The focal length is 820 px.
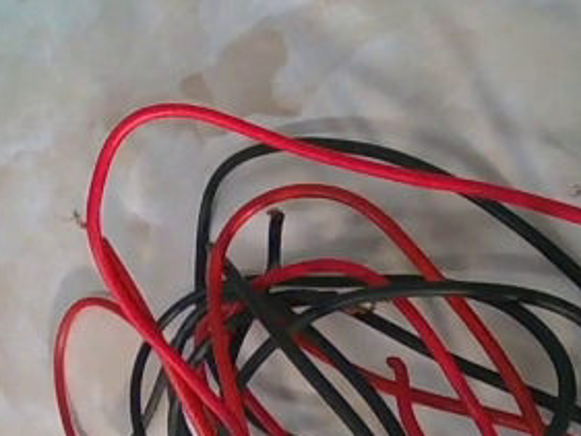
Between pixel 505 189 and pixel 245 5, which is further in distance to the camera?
pixel 245 5

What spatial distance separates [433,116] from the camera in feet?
0.653

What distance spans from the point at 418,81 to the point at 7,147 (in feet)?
0.562

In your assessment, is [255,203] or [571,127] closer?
[571,127]

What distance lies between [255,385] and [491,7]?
0.371 feet

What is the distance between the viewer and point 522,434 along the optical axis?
0.178 meters

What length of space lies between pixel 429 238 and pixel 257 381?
65mm

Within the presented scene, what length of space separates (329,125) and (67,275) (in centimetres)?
11.6

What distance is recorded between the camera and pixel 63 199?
0.927 feet

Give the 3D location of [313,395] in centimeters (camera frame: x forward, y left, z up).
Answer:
(21.3, -0.6, -4.7)

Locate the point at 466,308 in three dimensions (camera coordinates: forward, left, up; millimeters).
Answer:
(180, -38, -20)

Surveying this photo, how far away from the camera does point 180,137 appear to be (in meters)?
0.249

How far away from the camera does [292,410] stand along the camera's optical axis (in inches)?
8.56

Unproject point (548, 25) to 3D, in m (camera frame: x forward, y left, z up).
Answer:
(0.184, -0.055, 0.041)

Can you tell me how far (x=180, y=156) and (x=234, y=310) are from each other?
0.215 feet

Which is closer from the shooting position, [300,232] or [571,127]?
[571,127]

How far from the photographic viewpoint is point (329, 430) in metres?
0.209

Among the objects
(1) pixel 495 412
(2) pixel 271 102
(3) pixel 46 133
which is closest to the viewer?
(1) pixel 495 412

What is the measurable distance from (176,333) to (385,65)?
9.7 centimetres

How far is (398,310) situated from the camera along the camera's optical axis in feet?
0.654

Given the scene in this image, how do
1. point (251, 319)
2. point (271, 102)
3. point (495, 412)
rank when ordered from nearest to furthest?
point (495, 412) < point (251, 319) < point (271, 102)

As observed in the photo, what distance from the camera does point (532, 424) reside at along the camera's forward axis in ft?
0.553

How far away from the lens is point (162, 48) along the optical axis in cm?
25.6
